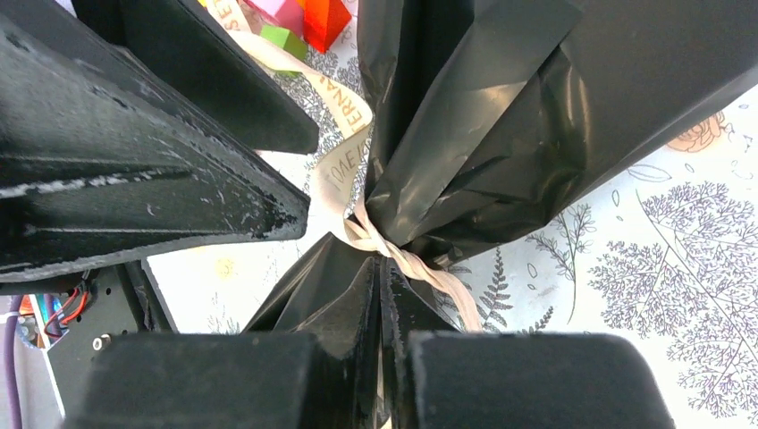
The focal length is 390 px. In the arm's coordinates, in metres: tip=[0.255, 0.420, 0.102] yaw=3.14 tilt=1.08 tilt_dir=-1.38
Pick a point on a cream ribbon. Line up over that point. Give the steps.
Cream ribbon: at (335, 172)
Going straight down, the gripper lands at: (434, 274)
Gap right in the image: about -0.032 m
Gap up in the image: about 0.048 m
Image right, in the arm's axes = (cos(yaw), sin(yaw)) = (cos(3.14), sin(3.14)) = (-1.000, 0.002)
Image up, in the arm's axes = (-sin(yaw), cos(yaw)) = (-0.002, -1.000)
Move = gap right * image right + gap up * image up = -0.032 * (-1.000, 0.002) + 0.048 * (-0.002, -1.000) = (0.032, -0.048) m
Target = tip + move = (0.255, 0.420) + (0.032, -0.048) = (0.287, 0.372) m
Length of the move = sqrt(0.032^2 + (-0.048)^2) = 0.058 m
Lined up before moving (within 0.02 m)? 0.058 >= 0.02, so no
